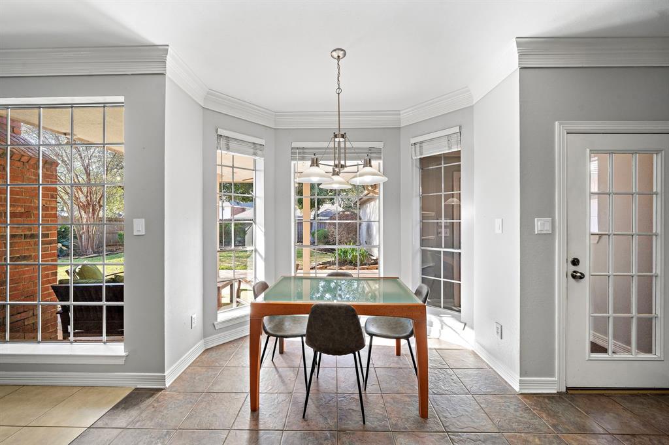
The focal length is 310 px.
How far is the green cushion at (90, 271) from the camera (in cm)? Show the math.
Endpoints: (74, 271), (102, 272)
Real size ≈ 28.5 cm
Size in pixels = sqrt((102 - 74)^2 + (272 - 271)^2) = 28 px
Depth = focal length * real size / size in pixels = 310 * 28.5 / 28 = 315.5 cm
